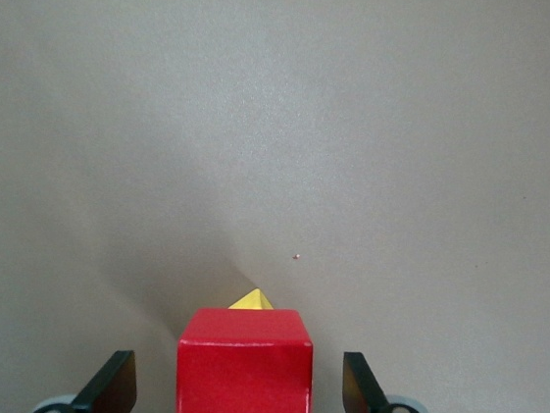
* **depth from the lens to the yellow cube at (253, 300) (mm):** 226
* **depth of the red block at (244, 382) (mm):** 135
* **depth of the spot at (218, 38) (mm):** 234
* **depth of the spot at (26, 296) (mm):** 226
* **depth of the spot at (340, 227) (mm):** 237
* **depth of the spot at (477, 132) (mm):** 242
